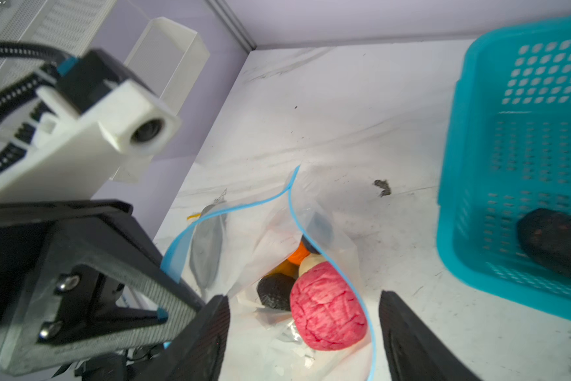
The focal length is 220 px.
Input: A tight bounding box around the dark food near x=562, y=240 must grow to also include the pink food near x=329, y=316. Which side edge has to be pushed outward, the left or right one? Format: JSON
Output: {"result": "left"}
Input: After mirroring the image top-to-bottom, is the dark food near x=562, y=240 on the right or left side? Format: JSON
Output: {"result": "right"}
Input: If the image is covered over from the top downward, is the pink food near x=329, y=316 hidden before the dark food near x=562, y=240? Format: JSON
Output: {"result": "no"}
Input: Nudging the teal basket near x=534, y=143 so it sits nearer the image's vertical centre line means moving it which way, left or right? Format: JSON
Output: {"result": "left"}
